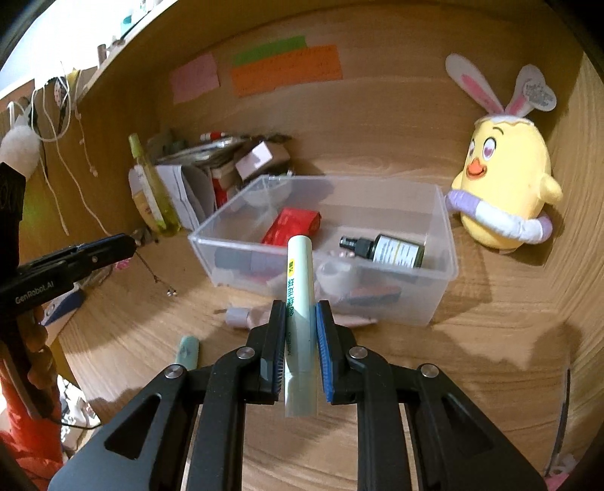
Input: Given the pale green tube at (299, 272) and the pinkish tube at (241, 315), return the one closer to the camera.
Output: The pale green tube is the nearer one.
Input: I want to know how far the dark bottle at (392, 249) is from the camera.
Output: 8.7 in.
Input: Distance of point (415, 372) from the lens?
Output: 2.6 in from the camera.
